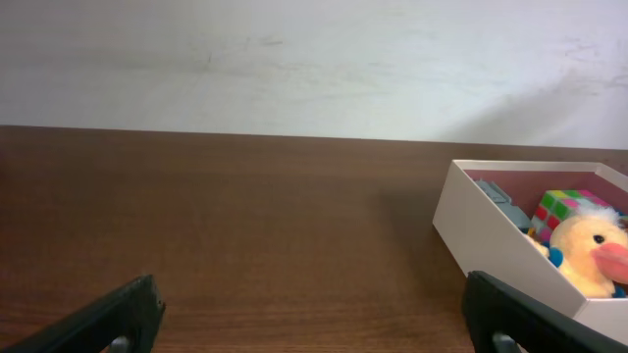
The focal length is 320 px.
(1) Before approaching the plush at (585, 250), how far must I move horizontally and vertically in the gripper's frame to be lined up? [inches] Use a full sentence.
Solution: The in-plane displacement from the gripper axis to the plush at (585, 250) amounts to 8.5 in to the right and 3.6 in down.
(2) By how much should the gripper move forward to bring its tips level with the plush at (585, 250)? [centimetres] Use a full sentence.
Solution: Along the tool axis, the plush at (585, 250) sits beyond the tool tip by 13.0 cm.
